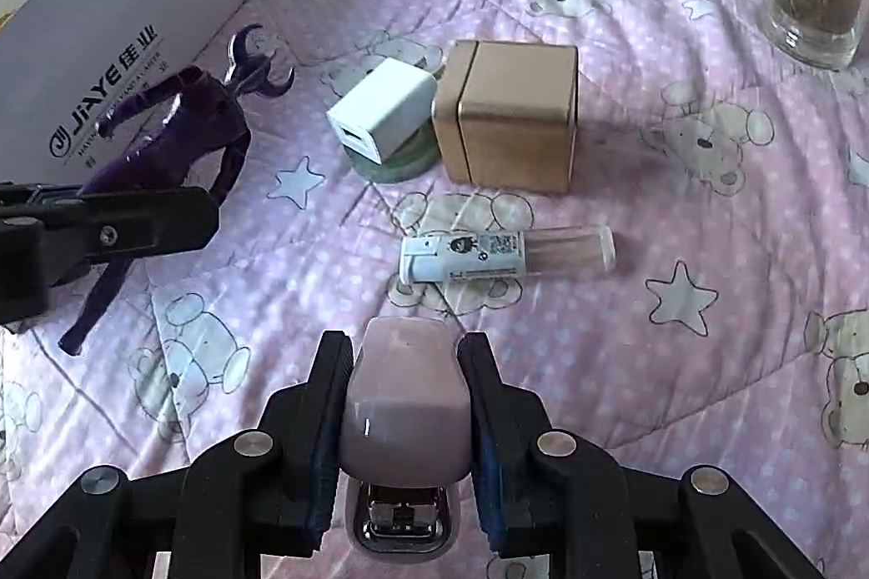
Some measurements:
Operator: The white charger — real length?
[A] 1.9 inches [B] 4.1 inches [C] 8.8 inches [D] 0.9 inches
Robot: A
Operator: What's the camera's distance to the small tube at (442, 256)?
[A] 7.4 inches [B] 10.7 inches [C] 15.5 inches [D] 22.4 inches
Robot: A
